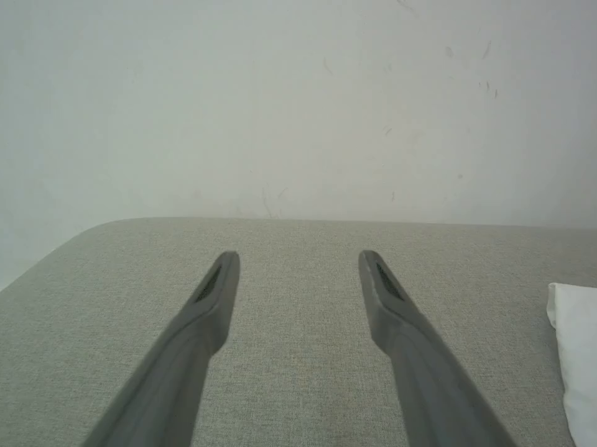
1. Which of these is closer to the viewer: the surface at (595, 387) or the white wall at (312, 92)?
The surface at (595, 387).
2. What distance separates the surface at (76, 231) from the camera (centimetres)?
It's 72.6 centimetres away.
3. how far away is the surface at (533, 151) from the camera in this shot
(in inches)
Roughly 22.0 inches from the viewpoint.
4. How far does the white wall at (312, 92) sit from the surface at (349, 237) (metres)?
Just about 0.281 metres.
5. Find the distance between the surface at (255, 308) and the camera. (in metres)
Estimated at 0.297 metres.
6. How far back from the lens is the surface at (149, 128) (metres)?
Somewhere near 0.594 metres.
